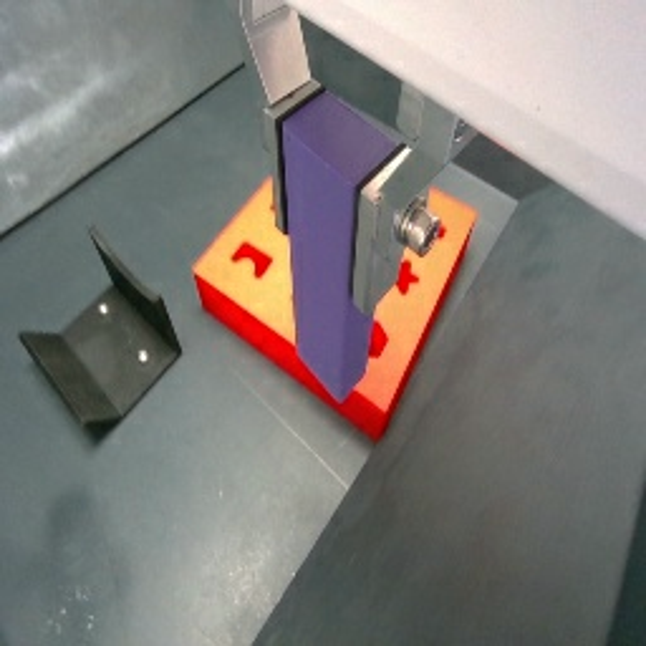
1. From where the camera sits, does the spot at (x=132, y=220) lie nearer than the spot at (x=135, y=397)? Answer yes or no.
No
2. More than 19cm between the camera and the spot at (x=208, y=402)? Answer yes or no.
Yes
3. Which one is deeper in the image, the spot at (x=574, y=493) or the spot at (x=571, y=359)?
It would be the spot at (x=571, y=359).
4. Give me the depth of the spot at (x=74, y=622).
Maybe 31.2cm.
